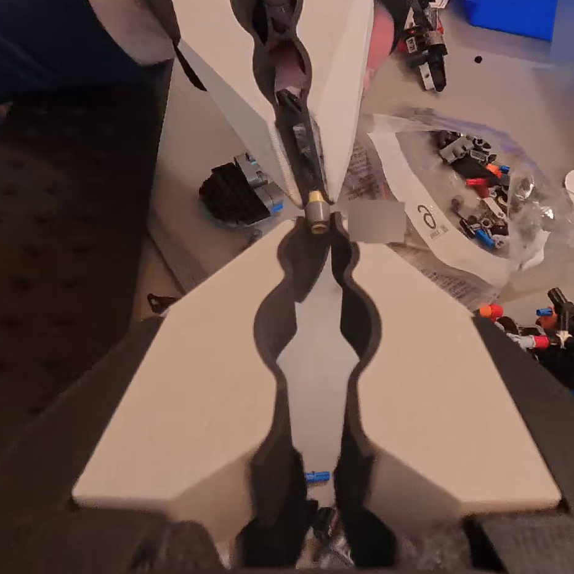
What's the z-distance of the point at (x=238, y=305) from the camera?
Roughly 3.8 inches.

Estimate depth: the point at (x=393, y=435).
It's roughly 2.8 inches from the lens.

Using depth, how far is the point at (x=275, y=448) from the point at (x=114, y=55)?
It comes to 11.9 inches.

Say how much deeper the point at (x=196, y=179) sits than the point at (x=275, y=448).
by 10.8 inches

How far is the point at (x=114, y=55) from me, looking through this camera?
11.9 inches from the camera.

